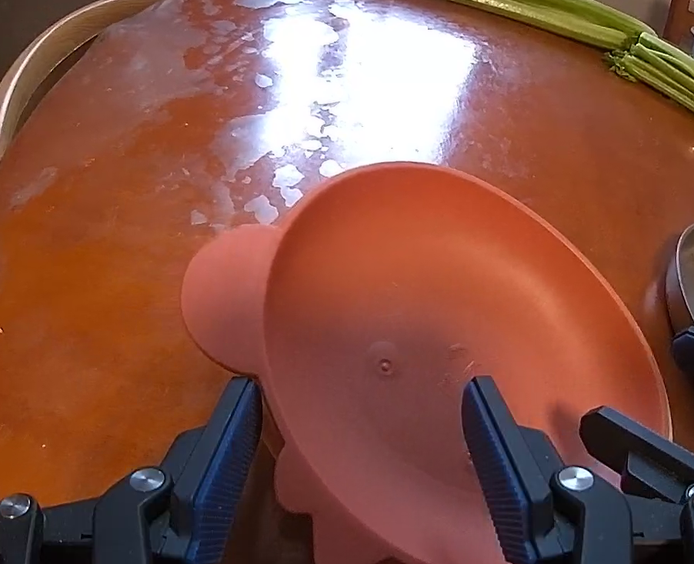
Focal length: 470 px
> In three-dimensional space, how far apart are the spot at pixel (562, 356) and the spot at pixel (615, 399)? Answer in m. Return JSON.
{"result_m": 0.027}
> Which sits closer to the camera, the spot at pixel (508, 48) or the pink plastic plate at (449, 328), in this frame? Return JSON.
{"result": "pink plastic plate at (449, 328)"}
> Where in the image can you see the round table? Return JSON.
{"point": [141, 191]}
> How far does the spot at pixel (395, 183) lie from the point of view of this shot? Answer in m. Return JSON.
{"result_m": 0.167}
